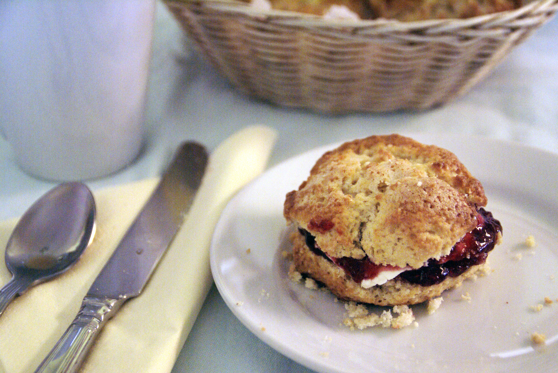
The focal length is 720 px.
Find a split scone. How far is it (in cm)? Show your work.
Location: (390, 221)
Endpoints: (285, 216), (501, 226)
Span in pixels = sqrt((501 - 285)^2 + (226 - 216)^2) = 216 px
Actual span ≈ 7.2 cm
Depth = focal length * actual span / span in pixels = 720 * 7.2 / 216 = 24.0 cm
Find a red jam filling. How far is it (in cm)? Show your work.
Location: (433, 267)
Endpoints: (316, 254), (494, 245)
Span in pixels = sqrt((494 - 316)^2 + (254 - 245)^2) = 178 px
Actual span ≈ 5.9 cm
Depth = focal length * actual span / span in pixels = 720 * 5.9 / 178 = 23.9 cm
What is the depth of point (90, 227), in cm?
27.6
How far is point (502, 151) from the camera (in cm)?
29.4
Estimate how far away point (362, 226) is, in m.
0.24
